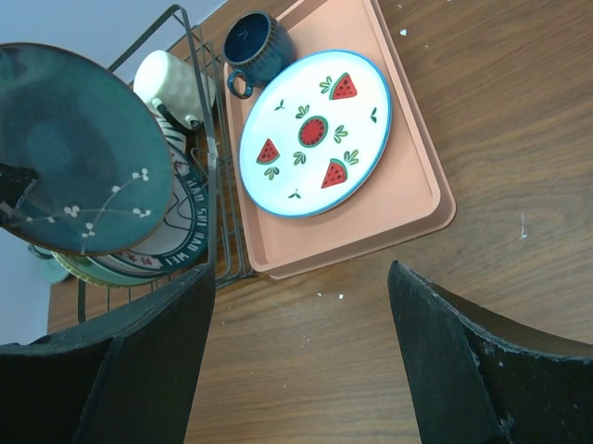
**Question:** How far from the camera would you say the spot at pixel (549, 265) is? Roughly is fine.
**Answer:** It's about 30 cm away.

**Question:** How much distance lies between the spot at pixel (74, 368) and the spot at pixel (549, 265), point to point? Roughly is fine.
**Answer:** 34 cm

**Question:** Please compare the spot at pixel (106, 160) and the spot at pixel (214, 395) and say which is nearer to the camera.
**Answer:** The nearer one is the spot at pixel (106, 160).

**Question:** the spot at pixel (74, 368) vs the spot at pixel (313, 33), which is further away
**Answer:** That's the spot at pixel (313, 33).

